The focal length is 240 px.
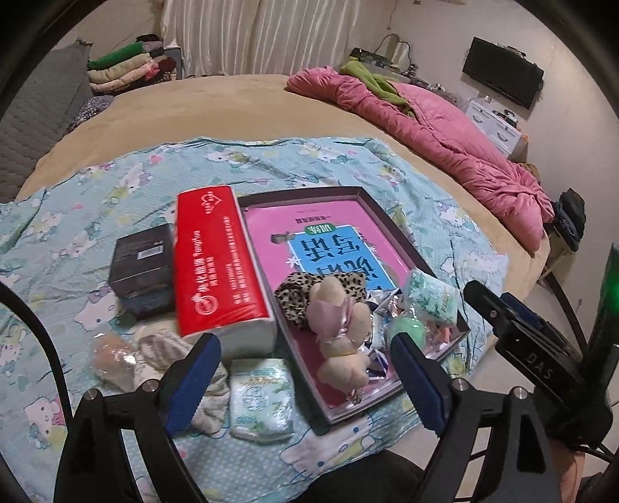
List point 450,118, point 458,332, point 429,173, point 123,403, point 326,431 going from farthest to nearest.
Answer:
point 450,118
point 429,173
point 458,332
point 326,431
point 123,403

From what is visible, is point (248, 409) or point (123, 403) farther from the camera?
point (248, 409)

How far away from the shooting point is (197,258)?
18.9 centimetres

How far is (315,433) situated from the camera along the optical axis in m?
0.189

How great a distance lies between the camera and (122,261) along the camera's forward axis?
0.647 feet

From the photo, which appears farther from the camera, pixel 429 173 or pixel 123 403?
pixel 429 173

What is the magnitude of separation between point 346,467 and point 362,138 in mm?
763

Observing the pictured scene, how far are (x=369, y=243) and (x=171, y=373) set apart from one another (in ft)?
1.076

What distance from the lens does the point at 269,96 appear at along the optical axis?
0.829m

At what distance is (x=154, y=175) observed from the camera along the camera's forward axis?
1.249 ft

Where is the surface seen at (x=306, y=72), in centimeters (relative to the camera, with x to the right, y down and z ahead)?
(-0.3, -94.4, 84.3)

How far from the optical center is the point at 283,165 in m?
0.463

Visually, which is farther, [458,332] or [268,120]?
[268,120]

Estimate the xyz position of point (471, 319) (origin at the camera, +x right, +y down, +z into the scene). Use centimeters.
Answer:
(25.7, 7.6, 30.1)

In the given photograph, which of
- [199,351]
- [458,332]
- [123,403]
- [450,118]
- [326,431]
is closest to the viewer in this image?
[123,403]

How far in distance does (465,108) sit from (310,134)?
6.288 ft

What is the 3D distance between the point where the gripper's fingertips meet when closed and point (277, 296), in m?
0.121

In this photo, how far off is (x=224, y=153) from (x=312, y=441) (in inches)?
20.98

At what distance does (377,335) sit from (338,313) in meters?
0.082

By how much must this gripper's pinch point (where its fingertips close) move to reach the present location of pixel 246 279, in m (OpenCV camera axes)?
(-0.048, -0.028, 0.054)

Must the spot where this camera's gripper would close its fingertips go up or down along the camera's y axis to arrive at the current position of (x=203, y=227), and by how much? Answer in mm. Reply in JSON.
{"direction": "up", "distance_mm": 76}

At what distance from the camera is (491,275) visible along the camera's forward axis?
35.4cm

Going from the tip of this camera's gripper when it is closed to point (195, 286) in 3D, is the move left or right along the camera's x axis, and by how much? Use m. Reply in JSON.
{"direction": "left", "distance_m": 0.087}

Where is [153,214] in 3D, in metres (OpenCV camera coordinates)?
(-0.255, -0.093, 0.326)

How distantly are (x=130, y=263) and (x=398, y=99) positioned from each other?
1.122 metres

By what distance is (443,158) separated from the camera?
62.4 centimetres

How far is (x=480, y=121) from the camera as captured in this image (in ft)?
4.248
